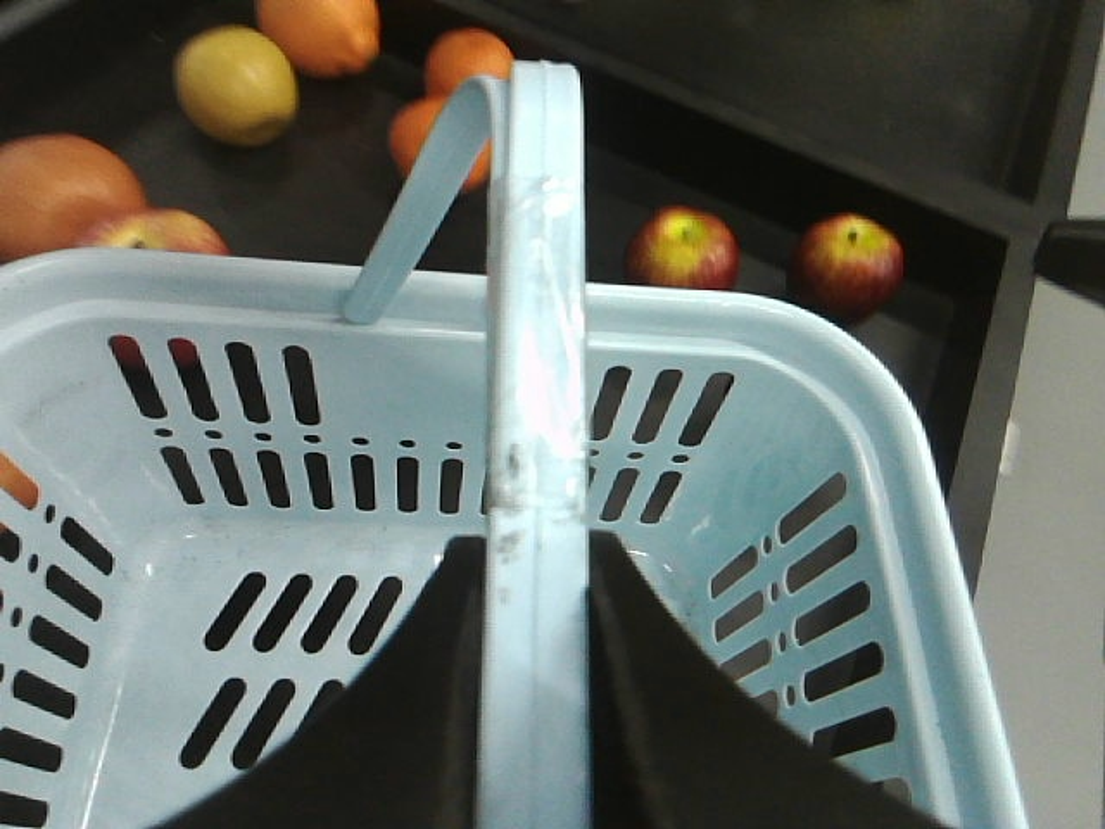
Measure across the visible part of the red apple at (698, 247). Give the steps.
True span ≈ 7.2 cm
Edges: (630, 244), (738, 249)
Span in pixels = √((738 - 630)² + (249 - 244)²) = 108 px
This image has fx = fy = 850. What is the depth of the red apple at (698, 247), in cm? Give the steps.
Depth = focal length × true span / span in pixels = 850 × 7.2 / 108 = 56.7 cm
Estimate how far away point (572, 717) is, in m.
0.094
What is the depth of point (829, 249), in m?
0.580
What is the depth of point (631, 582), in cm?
10.2
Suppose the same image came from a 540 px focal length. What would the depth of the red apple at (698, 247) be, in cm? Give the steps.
Depth = focal length × true span / span in pixels = 540 × 7.2 / 108 = 36.0 cm
